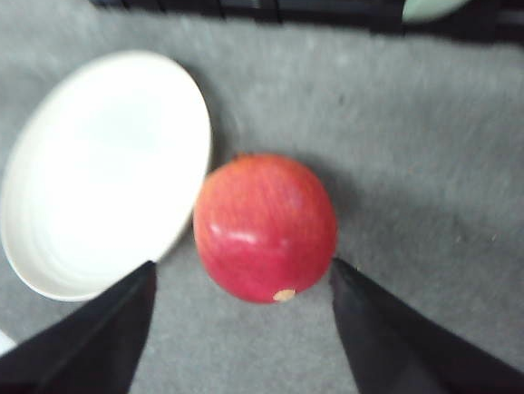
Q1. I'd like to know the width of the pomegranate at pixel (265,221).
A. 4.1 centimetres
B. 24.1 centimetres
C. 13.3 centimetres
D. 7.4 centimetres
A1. D

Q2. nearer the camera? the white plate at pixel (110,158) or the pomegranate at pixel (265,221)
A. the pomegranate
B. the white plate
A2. A

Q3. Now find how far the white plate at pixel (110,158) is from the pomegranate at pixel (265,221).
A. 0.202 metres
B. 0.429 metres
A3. A

